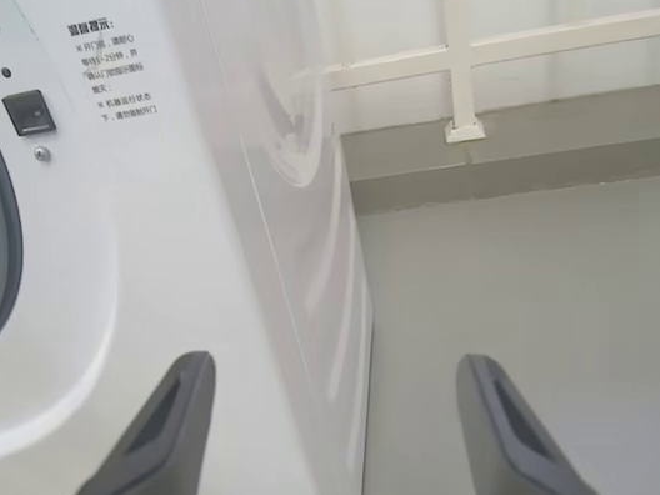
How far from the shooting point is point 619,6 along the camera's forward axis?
1.189m

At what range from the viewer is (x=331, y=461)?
0.505 metres

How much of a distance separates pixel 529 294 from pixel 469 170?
34.9 centimetres

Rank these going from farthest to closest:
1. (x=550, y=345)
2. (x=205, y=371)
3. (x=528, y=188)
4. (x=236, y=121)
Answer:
(x=528, y=188) → (x=550, y=345) → (x=236, y=121) → (x=205, y=371)

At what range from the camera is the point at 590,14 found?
1205 millimetres

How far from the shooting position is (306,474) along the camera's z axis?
44.4cm

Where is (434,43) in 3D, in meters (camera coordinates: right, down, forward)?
(0.205, -0.399, 1.263)

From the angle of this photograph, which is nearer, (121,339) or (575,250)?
(121,339)

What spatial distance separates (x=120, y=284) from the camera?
14.57 inches

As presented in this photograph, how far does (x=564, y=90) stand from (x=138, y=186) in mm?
1241

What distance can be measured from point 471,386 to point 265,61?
0.386 m

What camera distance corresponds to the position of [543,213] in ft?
3.615

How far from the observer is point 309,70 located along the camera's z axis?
61.2 cm

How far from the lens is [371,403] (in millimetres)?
766

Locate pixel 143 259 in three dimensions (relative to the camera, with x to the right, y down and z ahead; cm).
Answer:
(-11.0, 0.7, 36.1)

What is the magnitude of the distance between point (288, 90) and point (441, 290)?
0.527 metres

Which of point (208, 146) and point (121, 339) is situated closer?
point (208, 146)

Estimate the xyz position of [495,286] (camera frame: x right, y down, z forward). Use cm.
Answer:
(25.3, 6.2, 93.7)

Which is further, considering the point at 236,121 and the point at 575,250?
the point at 575,250

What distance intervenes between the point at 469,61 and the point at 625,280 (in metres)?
0.551

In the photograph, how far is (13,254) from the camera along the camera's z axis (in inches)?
15.50

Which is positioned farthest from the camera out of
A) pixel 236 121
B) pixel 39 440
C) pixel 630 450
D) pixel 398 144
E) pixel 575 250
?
pixel 398 144

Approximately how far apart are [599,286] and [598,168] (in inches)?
13.32
